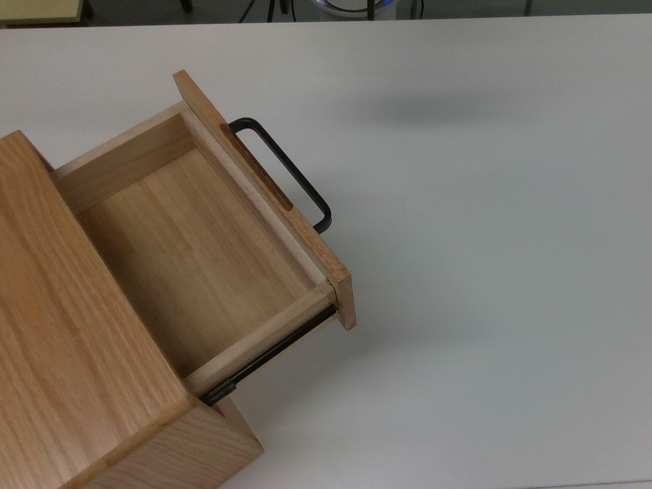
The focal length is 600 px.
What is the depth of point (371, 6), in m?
0.638
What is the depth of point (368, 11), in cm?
64.5
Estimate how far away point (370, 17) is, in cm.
65.2
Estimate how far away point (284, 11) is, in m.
0.652
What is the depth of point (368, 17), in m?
0.652
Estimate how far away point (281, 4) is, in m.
0.643
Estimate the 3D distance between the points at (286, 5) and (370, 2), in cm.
9.3
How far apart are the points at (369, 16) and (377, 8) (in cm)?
1.2
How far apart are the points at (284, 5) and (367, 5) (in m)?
0.090
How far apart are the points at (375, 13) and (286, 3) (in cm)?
9.6
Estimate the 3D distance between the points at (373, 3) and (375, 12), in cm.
1.2
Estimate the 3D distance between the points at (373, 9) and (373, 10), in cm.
0.2
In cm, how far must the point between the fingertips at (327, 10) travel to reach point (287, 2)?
4.3
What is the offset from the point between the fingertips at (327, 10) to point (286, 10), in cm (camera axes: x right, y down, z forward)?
-4.3, 0.3, -0.9
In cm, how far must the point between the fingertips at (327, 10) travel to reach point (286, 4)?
4.4
